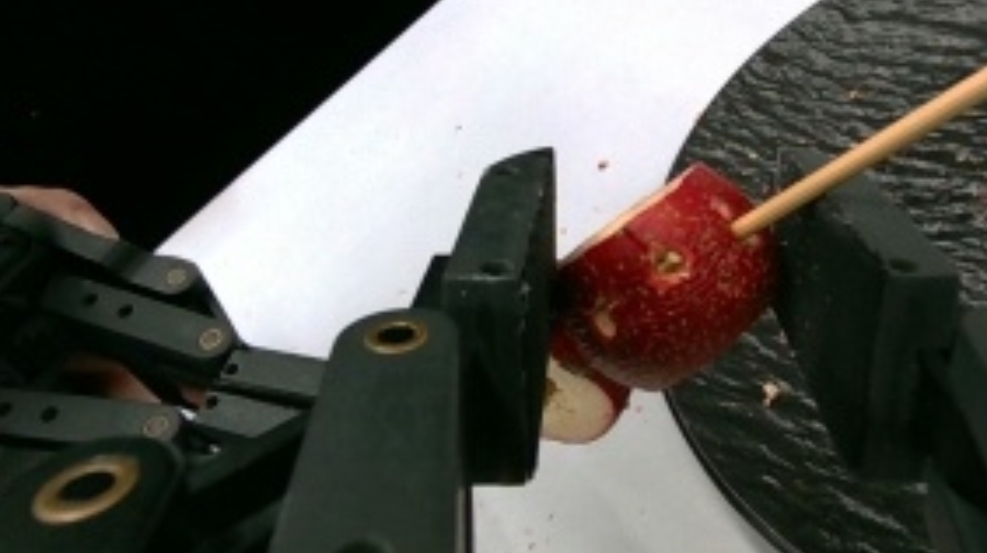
Operator: Compared with panning right, does panning the camera left carry more or less chance of the fruit at (663, 288) blocking the middle of the view?
Robot: less
Operator: Is less or more of the fruit at (663, 288) found on the photo's right half than on its left half?
Robot: more
